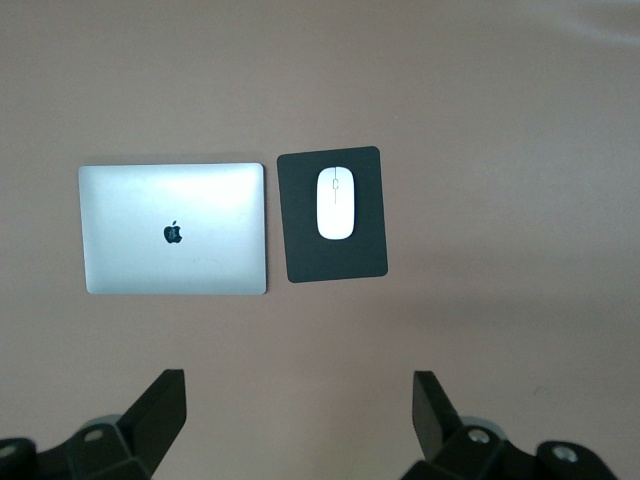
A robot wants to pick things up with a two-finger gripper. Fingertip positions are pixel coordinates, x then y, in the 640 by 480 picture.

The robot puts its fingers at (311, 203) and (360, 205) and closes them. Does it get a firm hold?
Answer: Yes

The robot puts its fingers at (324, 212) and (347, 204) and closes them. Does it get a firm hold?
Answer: No

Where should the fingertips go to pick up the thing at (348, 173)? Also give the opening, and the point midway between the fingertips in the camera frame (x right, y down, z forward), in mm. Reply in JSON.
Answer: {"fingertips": [[311, 203], [360, 203]], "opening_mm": 77, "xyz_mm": [20, -64, 620]}

